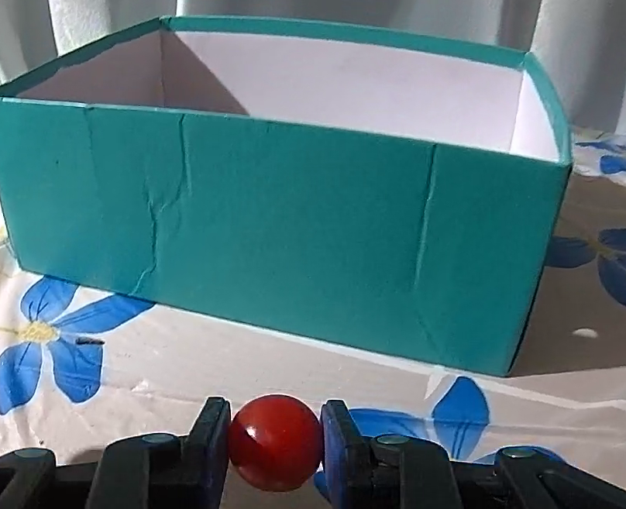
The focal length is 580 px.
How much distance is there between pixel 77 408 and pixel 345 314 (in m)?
0.129

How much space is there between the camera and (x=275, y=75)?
425 millimetres

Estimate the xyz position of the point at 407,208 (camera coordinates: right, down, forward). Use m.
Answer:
(0.037, -0.019, 0.228)

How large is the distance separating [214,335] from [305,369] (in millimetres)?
49

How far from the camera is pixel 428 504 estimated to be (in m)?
0.073

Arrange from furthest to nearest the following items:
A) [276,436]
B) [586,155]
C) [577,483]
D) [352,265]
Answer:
1. [586,155]
2. [352,265]
3. [276,436]
4. [577,483]

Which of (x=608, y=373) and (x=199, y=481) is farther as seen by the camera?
(x=608, y=373)

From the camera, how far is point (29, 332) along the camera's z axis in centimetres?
27.2

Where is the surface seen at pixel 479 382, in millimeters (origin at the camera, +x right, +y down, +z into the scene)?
(79, 59, 260)

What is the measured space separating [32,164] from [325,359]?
0.176 m

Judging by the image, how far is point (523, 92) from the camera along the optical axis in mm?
372

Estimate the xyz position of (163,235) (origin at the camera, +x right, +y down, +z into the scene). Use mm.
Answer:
(-71, -9, 269)

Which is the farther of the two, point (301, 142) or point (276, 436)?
point (301, 142)

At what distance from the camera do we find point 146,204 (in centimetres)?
26.0

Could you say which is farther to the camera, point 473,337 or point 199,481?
point 473,337

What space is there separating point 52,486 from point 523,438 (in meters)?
0.206

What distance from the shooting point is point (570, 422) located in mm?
238

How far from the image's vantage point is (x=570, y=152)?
0.213m

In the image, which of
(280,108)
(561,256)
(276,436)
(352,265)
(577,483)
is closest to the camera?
(577,483)

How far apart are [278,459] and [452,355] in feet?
0.514

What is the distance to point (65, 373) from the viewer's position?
24.9 cm

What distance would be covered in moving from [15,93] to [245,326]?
18.5cm

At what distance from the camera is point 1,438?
8.47 inches
